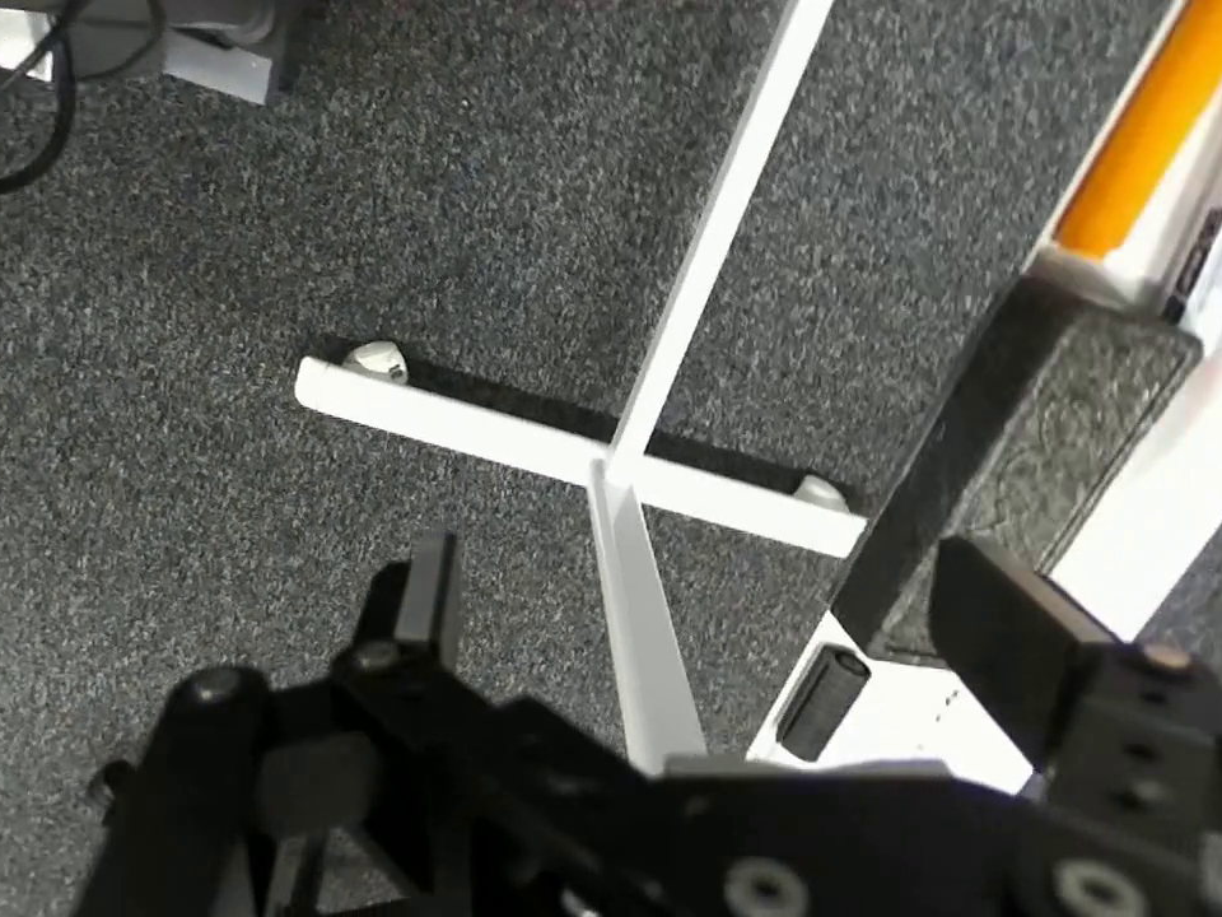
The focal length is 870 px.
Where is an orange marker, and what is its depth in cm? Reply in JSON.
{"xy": [1124, 195], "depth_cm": 24.3}
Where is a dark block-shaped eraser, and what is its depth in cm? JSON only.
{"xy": [1073, 371], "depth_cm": 24.2}
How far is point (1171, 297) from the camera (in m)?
0.258
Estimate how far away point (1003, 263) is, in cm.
104.9
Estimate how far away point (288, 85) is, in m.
0.961
